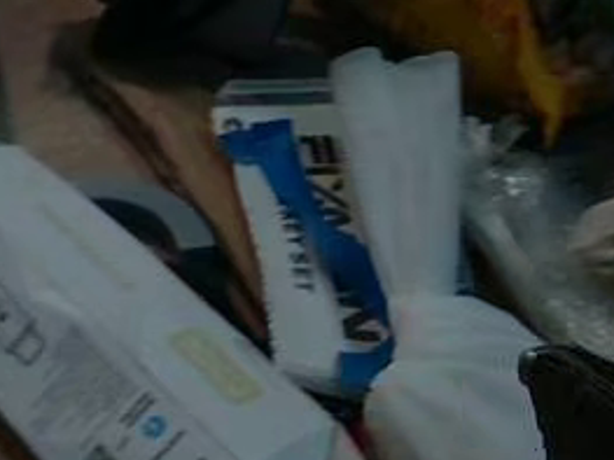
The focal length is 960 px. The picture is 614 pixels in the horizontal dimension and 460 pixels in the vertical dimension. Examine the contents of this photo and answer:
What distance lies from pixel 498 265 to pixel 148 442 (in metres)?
0.105

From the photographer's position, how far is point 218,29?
31.0 cm

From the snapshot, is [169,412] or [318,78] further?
[318,78]

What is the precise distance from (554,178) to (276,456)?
12.1cm

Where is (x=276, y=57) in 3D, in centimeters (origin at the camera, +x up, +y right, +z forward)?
(5.6, -1.0, 31.6)

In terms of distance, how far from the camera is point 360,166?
0.264 m

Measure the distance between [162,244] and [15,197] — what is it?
0.045 metres

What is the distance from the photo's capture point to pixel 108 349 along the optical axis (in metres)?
0.217

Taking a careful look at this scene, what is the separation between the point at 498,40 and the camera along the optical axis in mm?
289

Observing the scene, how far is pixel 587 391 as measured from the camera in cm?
10.0

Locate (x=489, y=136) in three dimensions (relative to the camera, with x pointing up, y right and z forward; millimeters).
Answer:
(26, 51, 282)

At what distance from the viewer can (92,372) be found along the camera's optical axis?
0.707 ft

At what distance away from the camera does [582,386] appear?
0.102 metres

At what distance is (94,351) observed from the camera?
0.218 metres

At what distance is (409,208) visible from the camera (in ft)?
0.845

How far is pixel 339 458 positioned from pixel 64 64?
0.612ft

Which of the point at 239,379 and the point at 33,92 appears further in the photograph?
the point at 33,92

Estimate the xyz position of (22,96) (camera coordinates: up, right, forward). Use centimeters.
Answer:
(4.5, -9.5, 31.3)

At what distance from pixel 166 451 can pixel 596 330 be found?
11.0 centimetres

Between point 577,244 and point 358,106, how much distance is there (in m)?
0.069

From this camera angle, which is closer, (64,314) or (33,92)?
(64,314)
